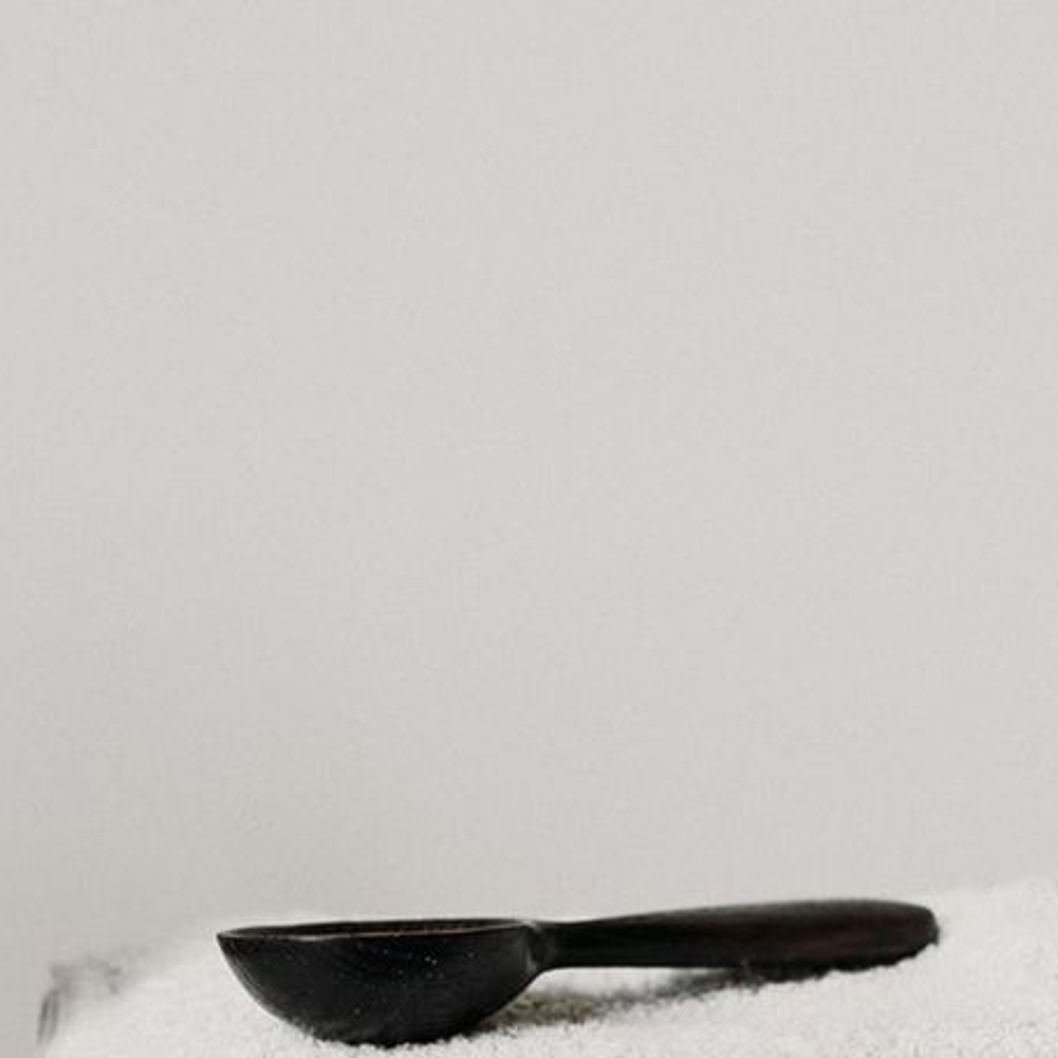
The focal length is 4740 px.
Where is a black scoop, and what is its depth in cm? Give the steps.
Location: (518, 952)
Endpoints: (244, 982), (933, 922)
Span in pixels = sqrt((933 - 244)^2 + (982 - 922)^2) = 692 px
Real span ≈ 16.4 cm
Distance = focal length * real span / span in pixels = 4740 * 16.4 / 692 = 112.3 cm
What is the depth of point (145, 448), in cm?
144.8
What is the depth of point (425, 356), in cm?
143.8
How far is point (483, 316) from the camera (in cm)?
143.8
